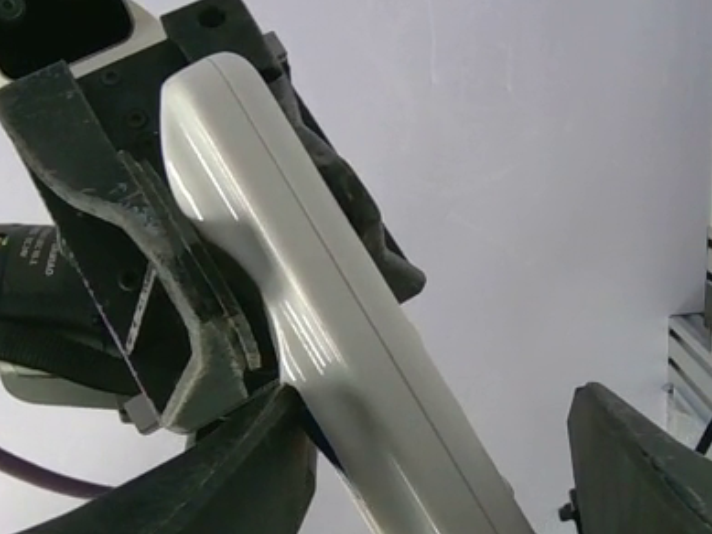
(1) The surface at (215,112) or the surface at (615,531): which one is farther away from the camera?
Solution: Looks like the surface at (215,112).
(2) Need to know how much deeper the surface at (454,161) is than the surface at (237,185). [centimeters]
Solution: It's 56.9 cm farther away.
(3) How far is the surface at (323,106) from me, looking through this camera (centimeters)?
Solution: The depth is 69.4 cm.
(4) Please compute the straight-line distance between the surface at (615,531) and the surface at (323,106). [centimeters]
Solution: Just about 62.1 cm.
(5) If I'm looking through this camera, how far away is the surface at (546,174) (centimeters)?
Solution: Looks like 69.8 cm.
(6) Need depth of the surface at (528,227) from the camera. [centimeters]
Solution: That's 71.1 cm.
